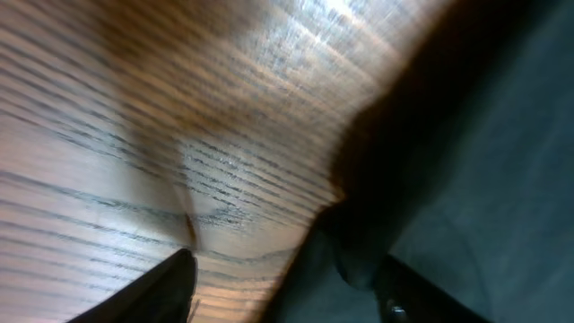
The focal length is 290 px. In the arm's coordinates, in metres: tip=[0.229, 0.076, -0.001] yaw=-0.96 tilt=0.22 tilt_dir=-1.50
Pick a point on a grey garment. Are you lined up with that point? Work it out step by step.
Grey garment: pixel (485, 242)
Going straight down, the gripper lands at: (279, 236)
Error right in the picture ≈ 0.092 m
Error up in the picture ≈ -0.018 m
Picture right, in the arm's axes = (cos(yaw), sin(yaw)) = (cos(-0.96), sin(-0.96)) = (0.574, -0.819)
Picture up, in the arm's axes = (-sin(yaw), cos(yaw)) = (0.819, 0.574)
Move = error right * picture right + error up * picture up = 0.092 * (0.574, -0.819) + (-0.018) * (0.819, 0.574) = (0.038, -0.086) m
New position = tip + move = (0.229, 0.076) + (0.038, -0.086) = (0.267, -0.010) m
Distance to move = sqrt(0.038^2 + (-0.086)^2) = 0.094 m
Lined up (within 0.02 m)? 0.094 >= 0.02, so no
